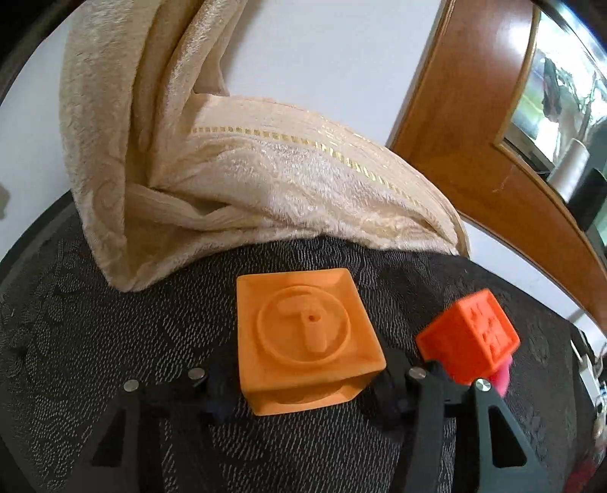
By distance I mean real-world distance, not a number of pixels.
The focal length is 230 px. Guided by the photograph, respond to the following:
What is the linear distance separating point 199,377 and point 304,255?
5.28 inches

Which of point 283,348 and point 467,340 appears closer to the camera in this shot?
point 283,348

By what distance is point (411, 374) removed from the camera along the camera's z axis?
0.08 m

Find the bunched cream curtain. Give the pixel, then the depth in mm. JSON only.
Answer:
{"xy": [266, 171], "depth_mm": 161}

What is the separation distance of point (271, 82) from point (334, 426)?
31.3 cm

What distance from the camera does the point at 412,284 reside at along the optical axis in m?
0.20

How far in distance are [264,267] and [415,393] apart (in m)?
0.13

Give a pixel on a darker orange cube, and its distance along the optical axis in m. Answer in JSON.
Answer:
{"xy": [470, 338], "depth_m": 0.110}

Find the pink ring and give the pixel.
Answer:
(505,374)

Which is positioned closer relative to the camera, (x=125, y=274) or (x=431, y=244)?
(x=125, y=274)

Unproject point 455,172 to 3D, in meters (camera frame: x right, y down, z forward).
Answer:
(0.170, -0.108, 0.211)

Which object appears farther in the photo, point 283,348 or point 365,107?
point 365,107

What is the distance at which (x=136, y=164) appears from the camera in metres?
0.12

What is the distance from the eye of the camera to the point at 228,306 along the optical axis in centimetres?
14.6

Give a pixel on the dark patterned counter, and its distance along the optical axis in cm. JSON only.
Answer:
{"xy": [114, 341], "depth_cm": 10.4}

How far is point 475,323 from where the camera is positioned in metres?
0.11

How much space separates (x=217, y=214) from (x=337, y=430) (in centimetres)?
15.9

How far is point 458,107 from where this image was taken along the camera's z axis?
16.1 centimetres

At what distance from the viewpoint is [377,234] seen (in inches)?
8.31

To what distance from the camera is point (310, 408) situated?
0.10 metres

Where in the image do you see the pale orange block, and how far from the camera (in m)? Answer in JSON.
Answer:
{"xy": [307, 341], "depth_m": 0.083}

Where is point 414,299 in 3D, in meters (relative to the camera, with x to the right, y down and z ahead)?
(0.096, 0.029, 0.191)
